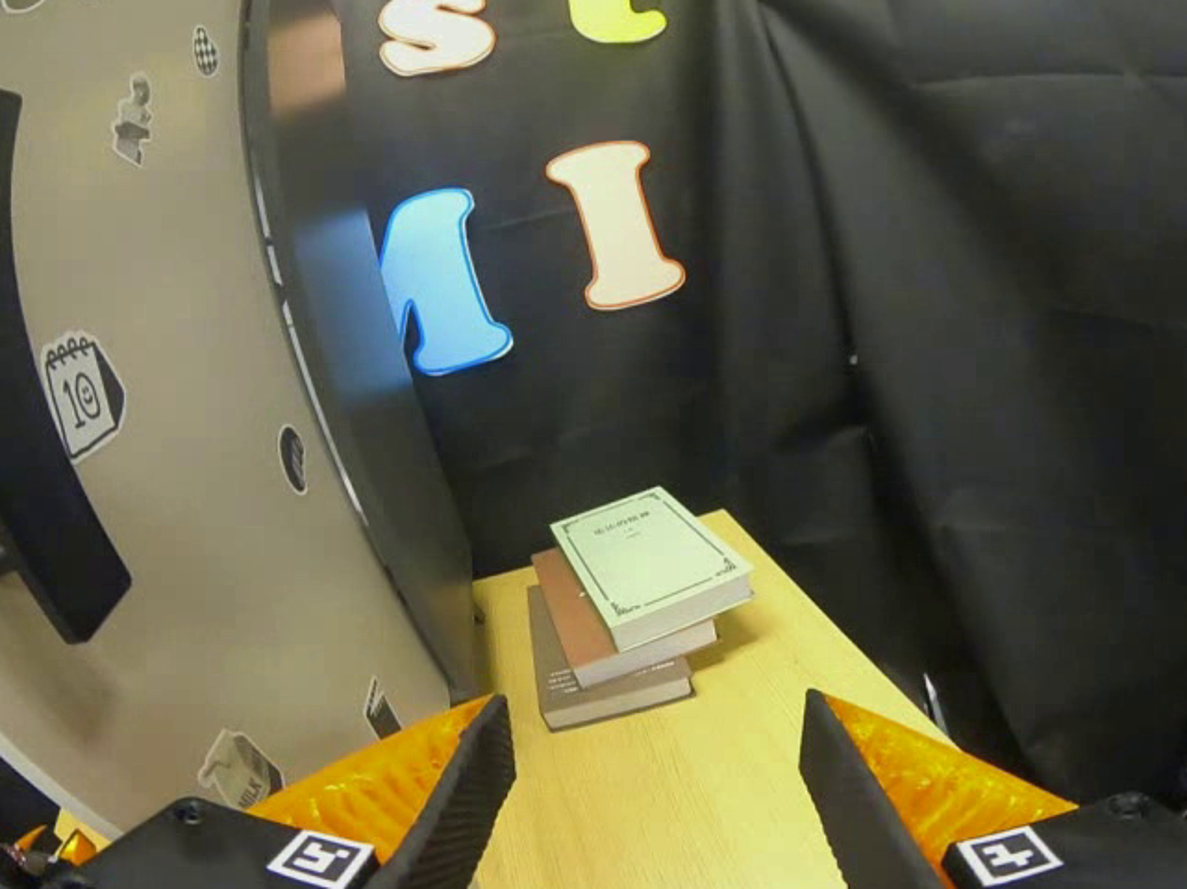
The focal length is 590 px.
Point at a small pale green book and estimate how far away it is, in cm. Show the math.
Pixel: (662, 575)
Opposite edges: (584, 589), (717, 537)
Apparent size = √((717 − 584)² + (589 − 537)²) = 143 px
True size ≈ 13.3 cm
Depth = focal length × true size / apparent size = 590 × 13.3 / 143 = 54.9 cm
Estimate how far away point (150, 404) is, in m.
0.14
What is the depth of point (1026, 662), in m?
0.63
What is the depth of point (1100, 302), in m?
0.46
